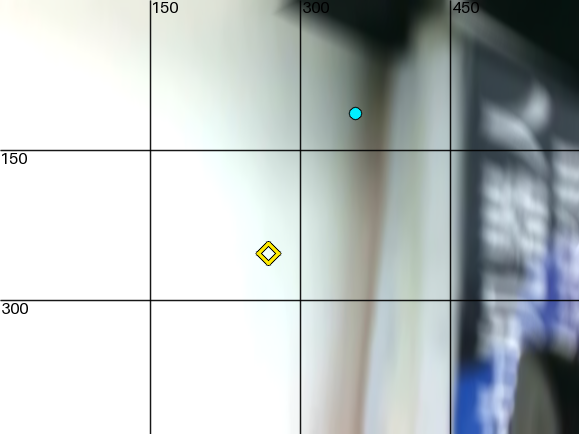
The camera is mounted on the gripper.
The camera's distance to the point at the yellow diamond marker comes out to 27.3 cm.
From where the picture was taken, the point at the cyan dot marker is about 31.3 cm away.
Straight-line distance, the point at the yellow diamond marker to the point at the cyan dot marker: 8.4 cm.
